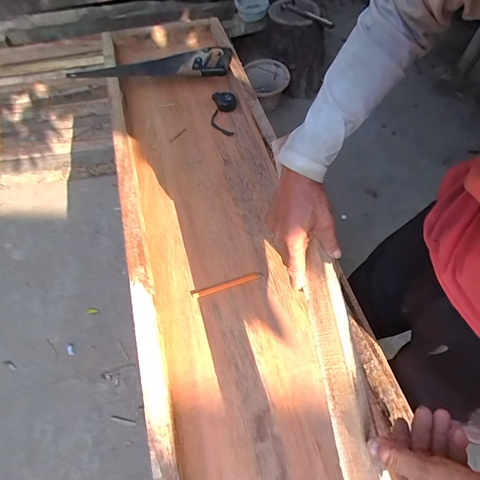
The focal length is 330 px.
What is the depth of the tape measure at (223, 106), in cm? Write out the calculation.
Edge pixels: (227, 91), (225, 136)
Actual size across the line of sight ≈ 13.1 cm
Size in the image = sqrt((227 - 225)^2 + (136 - 91)^2) = 45 px
Distance from the camera = focal length * actual size / size in the image = 330 * 13.1 / 45 = 96.1 cm
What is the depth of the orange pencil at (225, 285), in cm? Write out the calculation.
Edge pixels: (191, 295), (261, 276)
Actual size across the line of sight ≈ 15.3 cm
Size in the image = sqrt((261 - 191)^2 + (295 - 276)^2) = 73 px
Distance from the camera = focal length * actual size / size in the image = 330 * 15.3 / 73 = 69.2 cm
